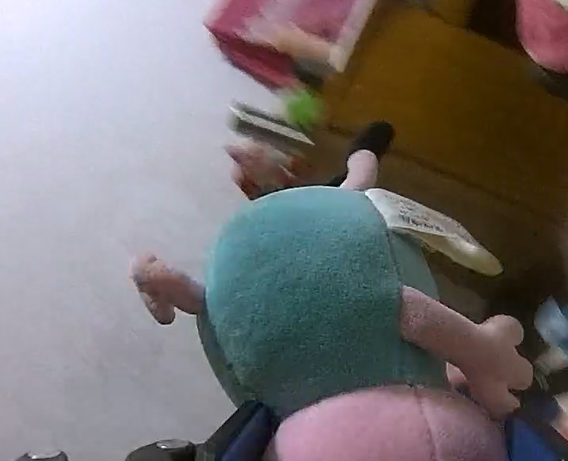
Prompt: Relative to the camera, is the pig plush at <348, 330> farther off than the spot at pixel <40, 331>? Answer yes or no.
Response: no

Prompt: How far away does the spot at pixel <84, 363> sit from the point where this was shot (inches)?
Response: 49.5 in

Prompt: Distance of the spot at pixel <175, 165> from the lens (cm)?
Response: 147.2 cm

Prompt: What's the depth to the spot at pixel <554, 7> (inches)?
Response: 23.0 in

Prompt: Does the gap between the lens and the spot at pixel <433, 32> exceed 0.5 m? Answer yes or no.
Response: yes

